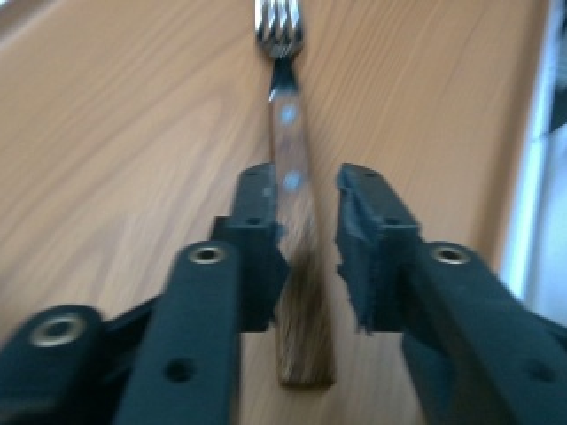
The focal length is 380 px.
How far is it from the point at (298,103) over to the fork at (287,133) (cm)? They're about 1.8cm apart.
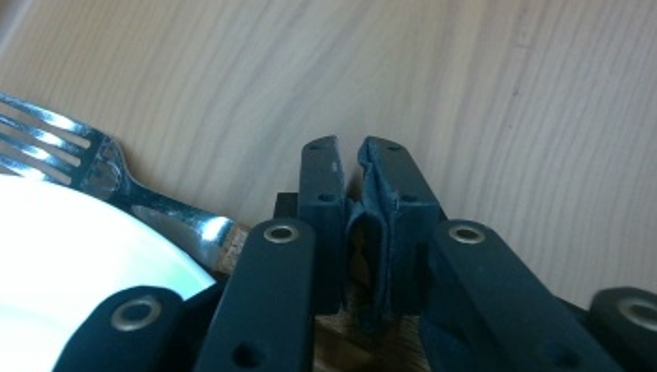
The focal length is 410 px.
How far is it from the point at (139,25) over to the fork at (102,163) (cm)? They're about 4.9cm apart.
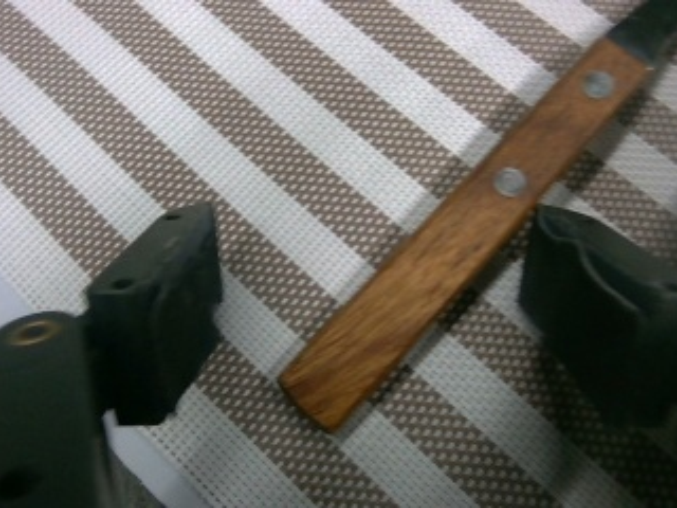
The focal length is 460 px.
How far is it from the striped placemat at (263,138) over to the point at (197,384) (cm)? They're about 5.9cm apart.
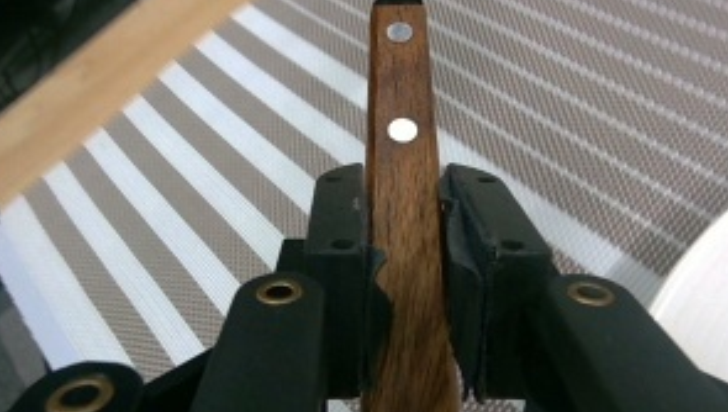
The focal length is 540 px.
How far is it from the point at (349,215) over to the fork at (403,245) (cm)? They're about 1.6cm apart.
